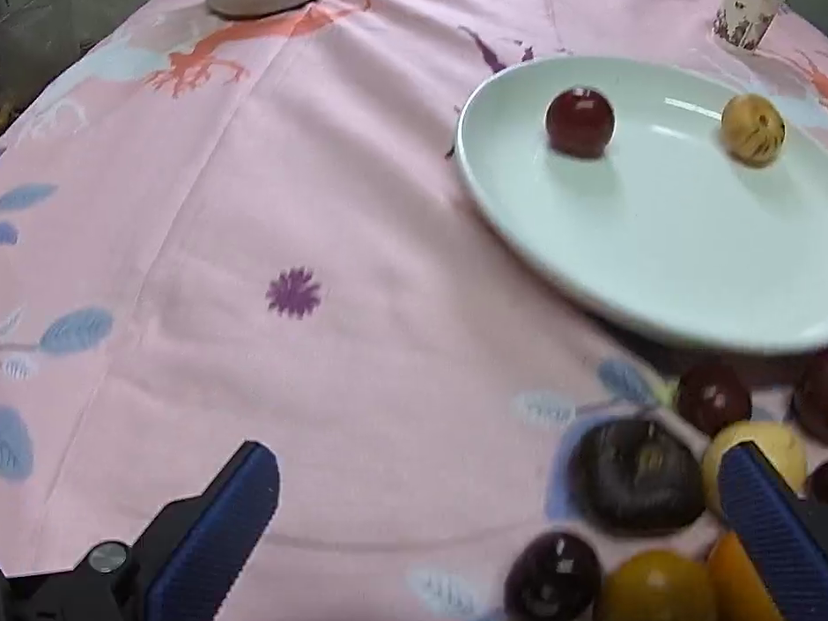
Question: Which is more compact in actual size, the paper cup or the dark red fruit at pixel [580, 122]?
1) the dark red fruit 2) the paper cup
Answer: 1

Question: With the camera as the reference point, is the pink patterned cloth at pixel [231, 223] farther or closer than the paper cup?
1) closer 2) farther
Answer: 1

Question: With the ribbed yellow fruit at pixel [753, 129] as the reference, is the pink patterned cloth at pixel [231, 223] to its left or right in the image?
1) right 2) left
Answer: 2

